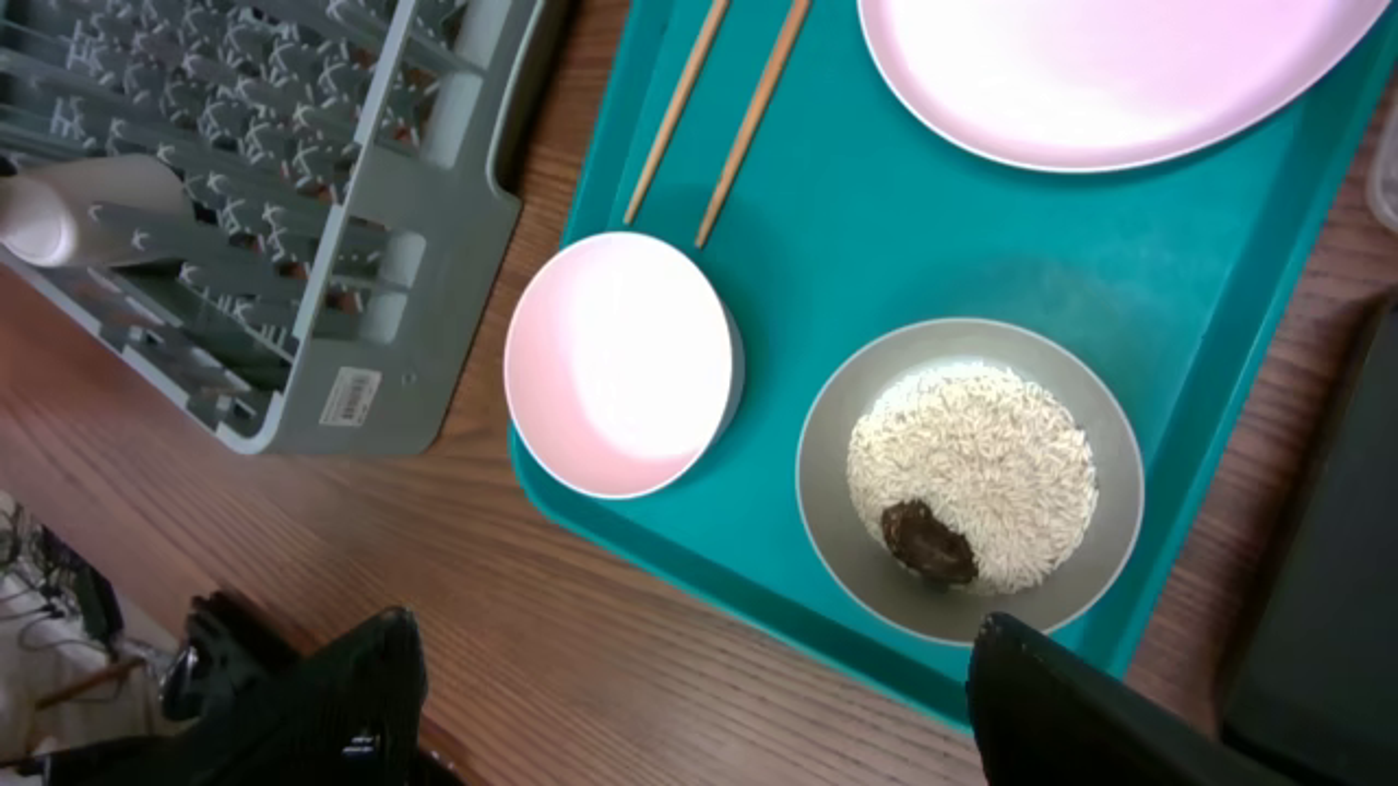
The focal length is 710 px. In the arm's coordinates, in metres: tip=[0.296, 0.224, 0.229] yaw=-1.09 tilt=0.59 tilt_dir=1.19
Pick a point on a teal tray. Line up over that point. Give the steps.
Teal tray: pixel (885, 232)
Going straight down, the gripper lands at: (905, 481)
Error right in the image: about -0.011 m
Error up in the image: about 0.107 m
Image right, in the arm's axes = (cos(yaw), sin(yaw)) = (cos(-1.09), sin(-1.09)) = (0.462, -0.887)
Image up, in the arm's axes = (-sin(yaw), cos(yaw)) = (0.887, 0.462)
Move = error right * image right + error up * image up = -0.011 * (0.462, -0.887) + 0.107 * (0.887, 0.462) = (0.090, 0.059) m
Goal = tip + move = (0.296, 0.224) + (0.090, 0.059) = (0.386, 0.283) m
Distance to move = sqrt(0.090^2 + 0.059^2) = 0.108 m
Lined up already (within 0.02 m)? 0.108 >= 0.02, so no
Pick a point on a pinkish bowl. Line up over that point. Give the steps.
Pinkish bowl: pixel (623, 348)
Going straight down, the gripper lands at: (905, 481)
Error right in the image: about -0.139 m
Error up in the image: about 0.059 m
Image right, in the arm's axes = (cos(yaw), sin(yaw)) = (cos(-1.09), sin(-1.09)) = (0.462, -0.887)
Image up, in the arm's axes = (-sin(yaw), cos(yaw)) = (0.887, 0.462)
Move = error right * image right + error up * image up = -0.139 * (0.462, -0.887) + 0.059 * (0.887, 0.462) = (-0.012, 0.151) m
Goal = tip + move = (0.296, 0.224) + (-0.012, 0.151) = (0.284, 0.375) m
Distance to move = sqrt((-0.012)^2 + 0.151^2) = 0.151 m
Lined up already (within 0.02 m)? 0.151 >= 0.02, so no
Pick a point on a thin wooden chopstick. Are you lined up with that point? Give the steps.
Thin wooden chopstick: pixel (721, 188)
Going straight down, the gripper lands at: (905, 481)
Error right in the image: about -0.088 m
Error up in the image: about 0.135 m
Image right, in the arm's axes = (cos(yaw), sin(yaw)) = (cos(-1.09), sin(-1.09)) = (0.462, -0.887)
Image up, in the arm's axes = (-sin(yaw), cos(yaw)) = (0.887, 0.462)
Move = error right * image right + error up * image up = -0.088 * (0.462, -0.887) + 0.135 * (0.887, 0.462) = (0.079, 0.140) m
Goal = tip + move = (0.296, 0.224) + (0.079, 0.140) = (0.375, 0.364) m
Distance to move = sqrt(0.079^2 + 0.140^2) = 0.161 m
Lined up (within 0.02 m)? 0.161 >= 0.02, so no
